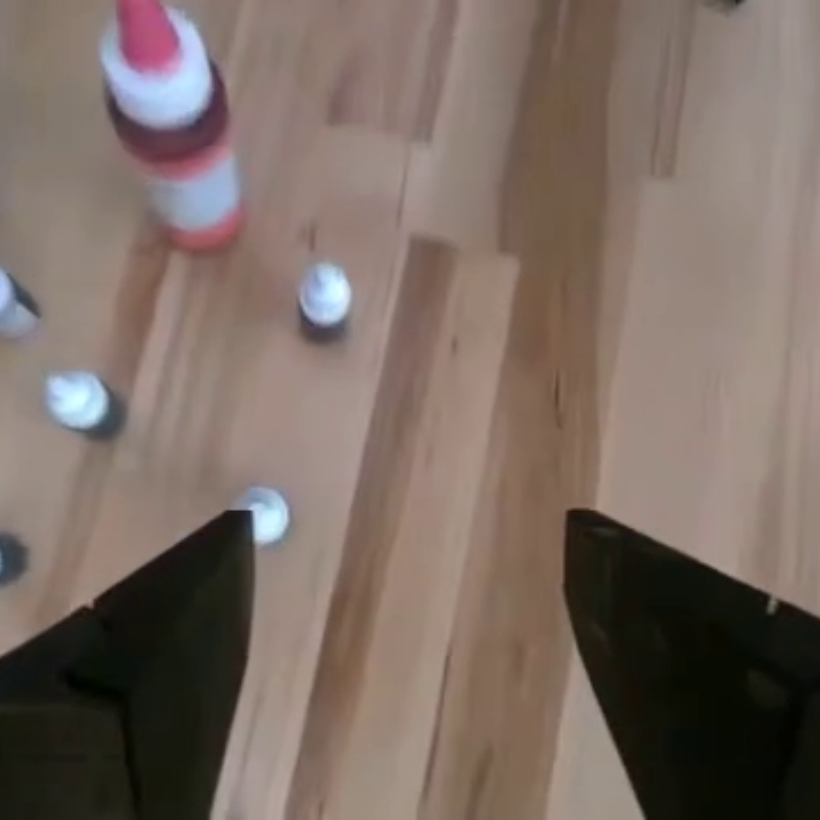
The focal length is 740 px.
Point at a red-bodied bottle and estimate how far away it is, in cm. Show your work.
Location: (165, 83)
Edge pixels: (116, 132), (229, 115)
Span in pixels = √((229 − 116)² + (132 − 115)²) = 114 px
Physical span ≈ 3.2 cm
Depth = focal length × physical span / span in pixels = 740 × 3.2 / 114 = 20.8 cm
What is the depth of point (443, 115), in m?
0.30
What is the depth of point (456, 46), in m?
0.30
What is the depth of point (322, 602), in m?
0.26
